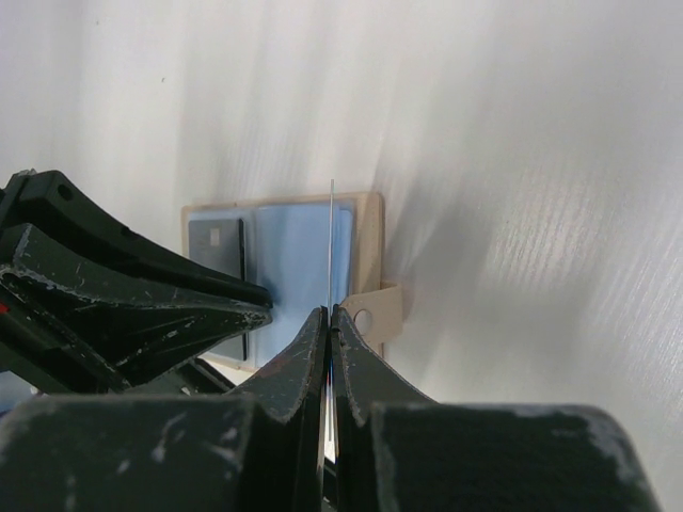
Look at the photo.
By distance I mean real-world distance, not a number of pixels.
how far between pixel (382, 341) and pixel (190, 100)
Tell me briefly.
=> Looks like 215 mm.
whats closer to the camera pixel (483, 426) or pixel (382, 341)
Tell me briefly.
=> Closer: pixel (483, 426)
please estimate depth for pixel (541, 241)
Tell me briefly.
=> About 154 mm.
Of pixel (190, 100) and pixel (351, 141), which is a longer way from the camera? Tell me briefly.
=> Pixel (190, 100) sits farther back.
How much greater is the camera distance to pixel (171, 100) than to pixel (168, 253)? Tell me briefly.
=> Pixel (171, 100) is 88 mm farther back.
